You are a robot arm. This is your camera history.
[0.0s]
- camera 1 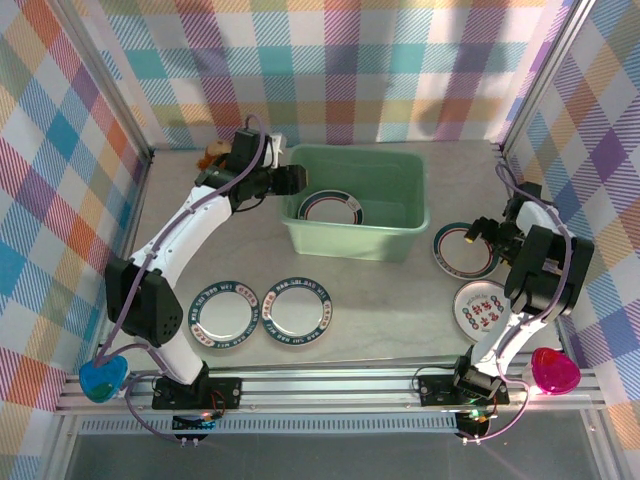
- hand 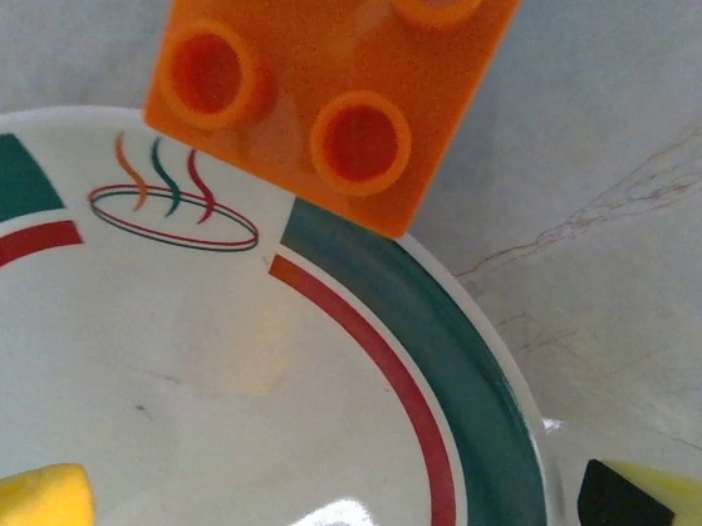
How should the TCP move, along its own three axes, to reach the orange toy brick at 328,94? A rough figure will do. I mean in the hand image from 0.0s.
To touch the orange toy brick at 328,94, the robot must shift its gripper 0.00m to the left, 0.07m up and 0.01m back.
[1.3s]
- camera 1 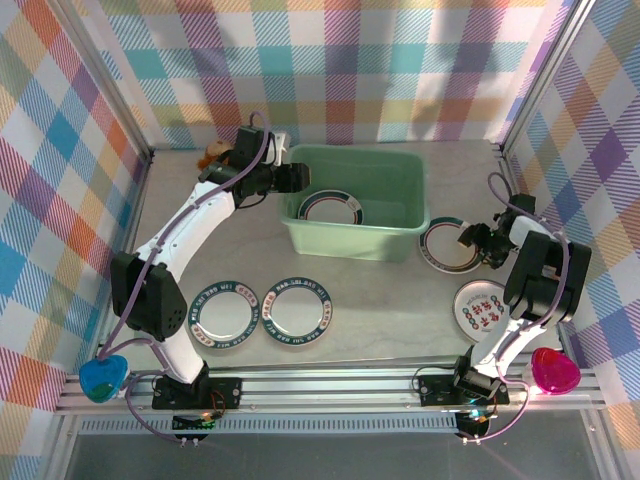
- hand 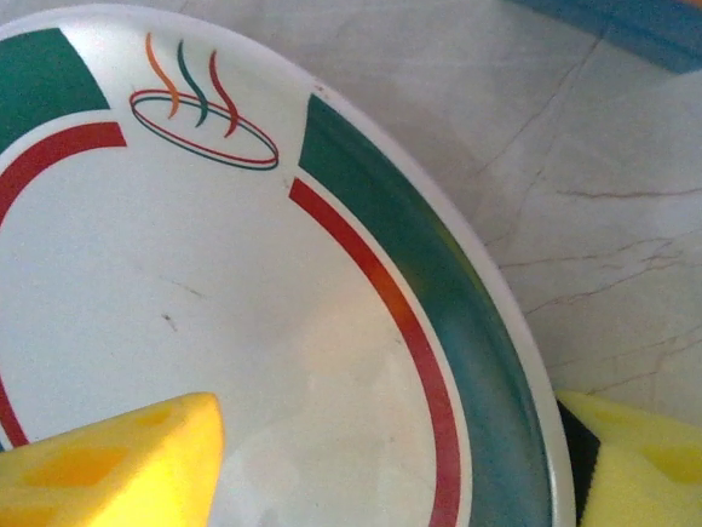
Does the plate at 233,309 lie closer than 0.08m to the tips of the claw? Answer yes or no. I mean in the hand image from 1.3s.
yes
